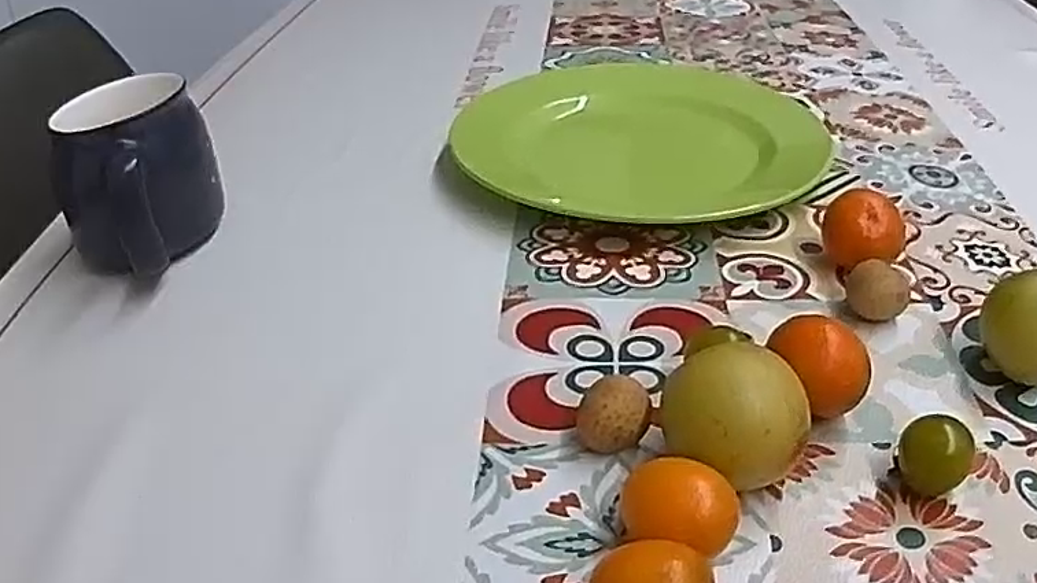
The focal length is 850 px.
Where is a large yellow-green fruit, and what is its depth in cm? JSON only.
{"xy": [734, 414], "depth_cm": 25.7}
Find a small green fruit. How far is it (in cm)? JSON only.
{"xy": [934, 451], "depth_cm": 26.3}
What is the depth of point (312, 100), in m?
0.594
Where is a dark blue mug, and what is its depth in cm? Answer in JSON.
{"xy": [133, 173], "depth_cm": 35.9}
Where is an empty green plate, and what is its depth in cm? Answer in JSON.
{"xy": [642, 143], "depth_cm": 48.8}
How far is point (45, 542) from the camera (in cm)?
27.3
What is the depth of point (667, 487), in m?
0.249
